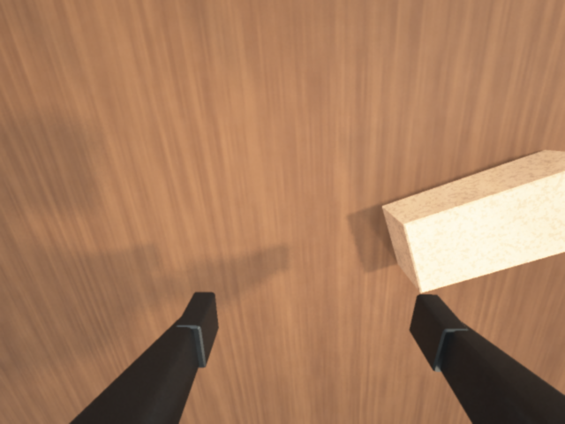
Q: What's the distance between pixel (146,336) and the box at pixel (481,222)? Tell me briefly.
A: ~0.221 m
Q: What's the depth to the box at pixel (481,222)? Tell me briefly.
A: I'd estimate 0.114 m.
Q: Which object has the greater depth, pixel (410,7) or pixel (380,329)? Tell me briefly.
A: Pixel (380,329) is the farther one.
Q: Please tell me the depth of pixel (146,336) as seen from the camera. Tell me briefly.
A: Pixel (146,336) sits about 0.181 m away.
